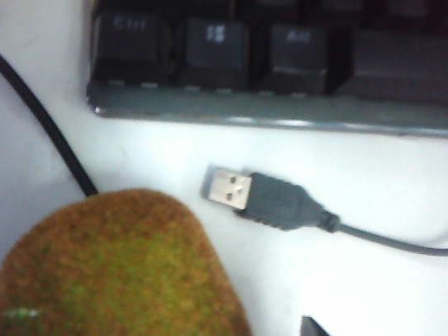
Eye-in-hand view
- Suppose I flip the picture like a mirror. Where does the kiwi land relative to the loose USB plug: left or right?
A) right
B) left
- A
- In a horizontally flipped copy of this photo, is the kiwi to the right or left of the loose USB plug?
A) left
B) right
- B
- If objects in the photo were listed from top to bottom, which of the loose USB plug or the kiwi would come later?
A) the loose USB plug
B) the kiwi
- B
